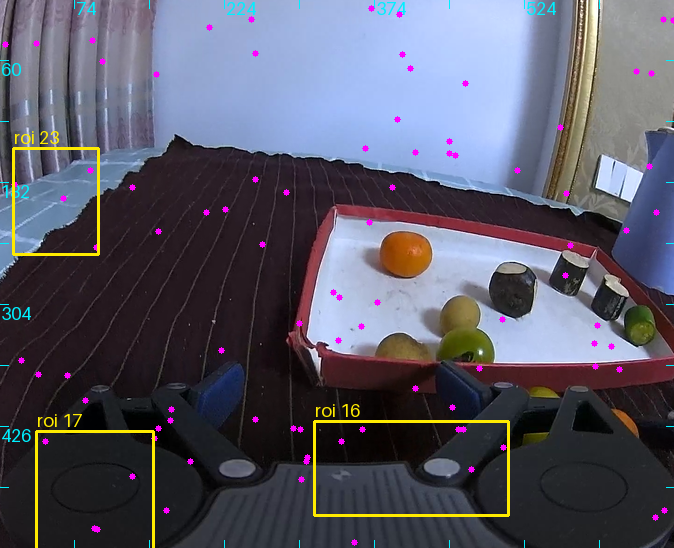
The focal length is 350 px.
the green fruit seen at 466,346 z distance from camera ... 0.177 metres
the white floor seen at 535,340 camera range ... 0.230 metres
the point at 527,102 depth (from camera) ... 0.732 metres
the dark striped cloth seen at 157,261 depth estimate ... 0.271 metres
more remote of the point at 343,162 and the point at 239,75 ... the point at 239,75
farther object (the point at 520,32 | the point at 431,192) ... the point at 520,32
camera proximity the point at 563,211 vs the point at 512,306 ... the point at 512,306
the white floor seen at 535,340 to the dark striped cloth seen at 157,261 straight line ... 0.314 metres
